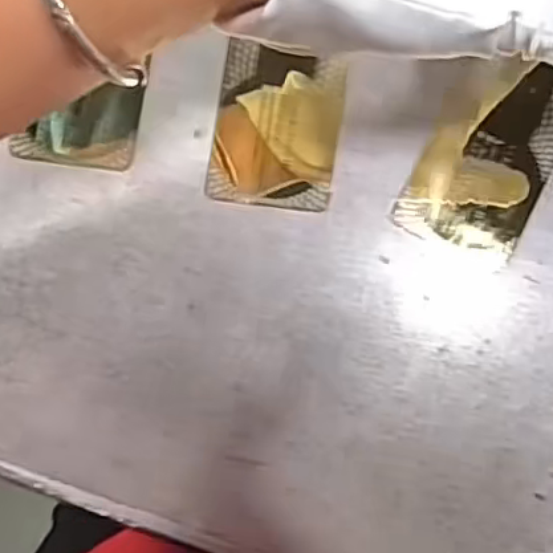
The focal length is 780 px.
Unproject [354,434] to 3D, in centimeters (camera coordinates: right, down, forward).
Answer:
(2.9, 5.8, 29.1)

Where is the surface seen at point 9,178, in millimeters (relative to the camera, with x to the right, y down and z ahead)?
(-103, -39, 316)

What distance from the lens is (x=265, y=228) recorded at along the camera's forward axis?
12.01 inches

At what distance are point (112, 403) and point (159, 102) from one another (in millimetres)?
117

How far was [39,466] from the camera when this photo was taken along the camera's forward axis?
305mm

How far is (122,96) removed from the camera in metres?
0.314

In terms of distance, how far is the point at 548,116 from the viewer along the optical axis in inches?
11.58

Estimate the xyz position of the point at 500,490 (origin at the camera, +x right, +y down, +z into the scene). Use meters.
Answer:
(0.082, 0.077, 0.282)

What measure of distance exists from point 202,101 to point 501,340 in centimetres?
15.0

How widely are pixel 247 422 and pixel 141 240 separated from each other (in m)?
0.081

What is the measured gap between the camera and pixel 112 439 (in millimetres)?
302

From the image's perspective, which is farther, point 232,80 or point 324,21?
point 232,80

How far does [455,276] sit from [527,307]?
2.9 cm

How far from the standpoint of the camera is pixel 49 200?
313 millimetres

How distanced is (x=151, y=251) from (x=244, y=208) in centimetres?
3.9

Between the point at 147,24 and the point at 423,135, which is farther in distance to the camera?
the point at 423,135

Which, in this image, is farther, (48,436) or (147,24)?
(48,436)

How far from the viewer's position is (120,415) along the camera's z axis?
0.303 m

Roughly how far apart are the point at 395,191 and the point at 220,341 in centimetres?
8.8

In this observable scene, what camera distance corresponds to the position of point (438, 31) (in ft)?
0.629

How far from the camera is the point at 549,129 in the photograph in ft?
0.959
